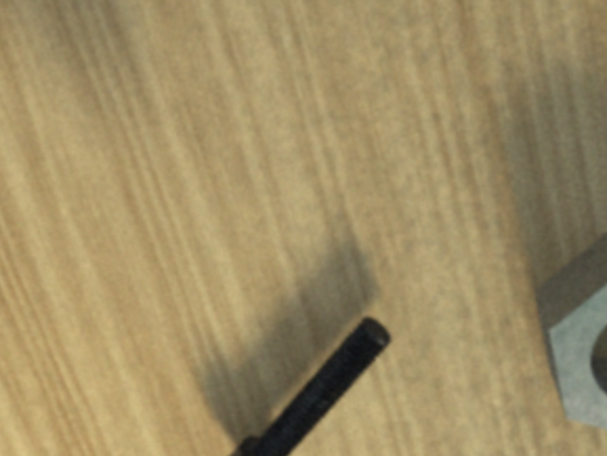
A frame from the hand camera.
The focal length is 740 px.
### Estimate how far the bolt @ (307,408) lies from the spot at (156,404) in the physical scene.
~0.028 metres

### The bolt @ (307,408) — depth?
~0.118 metres

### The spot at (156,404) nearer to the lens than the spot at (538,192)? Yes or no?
No

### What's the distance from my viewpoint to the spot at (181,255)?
~0.120 metres

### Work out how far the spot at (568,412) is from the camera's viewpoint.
~0.105 metres

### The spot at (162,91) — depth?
~0.111 metres

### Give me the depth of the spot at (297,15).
~0.105 metres

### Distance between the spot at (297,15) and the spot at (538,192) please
~0.044 metres

